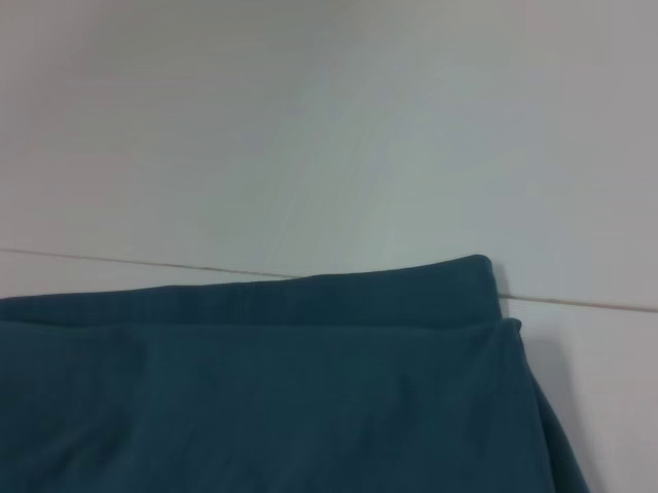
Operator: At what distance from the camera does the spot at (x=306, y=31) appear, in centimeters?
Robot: Somewhere near 66.0 centimeters.
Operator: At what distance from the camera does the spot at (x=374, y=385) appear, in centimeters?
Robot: Somewhere near 34.1 centimeters.
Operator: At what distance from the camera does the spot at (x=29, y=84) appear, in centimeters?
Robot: Somewhere near 72.7 centimeters.
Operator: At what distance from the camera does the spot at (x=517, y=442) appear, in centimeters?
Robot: Somewhere near 29.0 centimeters.
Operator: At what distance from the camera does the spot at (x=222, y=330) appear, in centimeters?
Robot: Somewhere near 39.4 centimeters.
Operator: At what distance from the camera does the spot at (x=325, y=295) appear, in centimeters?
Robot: Somewhere near 39.6 centimeters.
